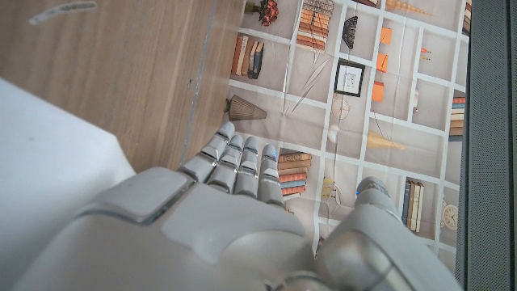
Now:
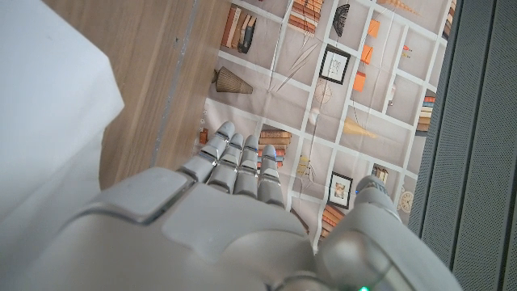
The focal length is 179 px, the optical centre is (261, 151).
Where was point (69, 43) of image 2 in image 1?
[62, 135]
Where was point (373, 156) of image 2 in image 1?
[404, 169]
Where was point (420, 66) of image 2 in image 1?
[443, 67]
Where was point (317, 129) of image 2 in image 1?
[339, 147]
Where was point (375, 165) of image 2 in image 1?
[408, 179]
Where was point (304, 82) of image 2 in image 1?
[319, 100]
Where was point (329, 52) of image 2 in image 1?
[342, 66]
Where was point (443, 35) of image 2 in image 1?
[464, 32]
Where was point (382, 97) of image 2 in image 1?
[405, 104]
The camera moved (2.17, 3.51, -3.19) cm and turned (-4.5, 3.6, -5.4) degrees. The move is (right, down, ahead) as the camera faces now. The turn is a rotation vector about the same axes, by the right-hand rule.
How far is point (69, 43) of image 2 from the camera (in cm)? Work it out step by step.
In image 1: (62, 135)
Lens distortion: small, but non-square pixels can throw off triangulation
Depth: about 9.6 cm
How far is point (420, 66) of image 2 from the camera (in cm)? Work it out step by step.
In image 1: (443, 67)
Lens distortion: small, but non-square pixels can throw off triangulation
Depth: about 70.2 cm
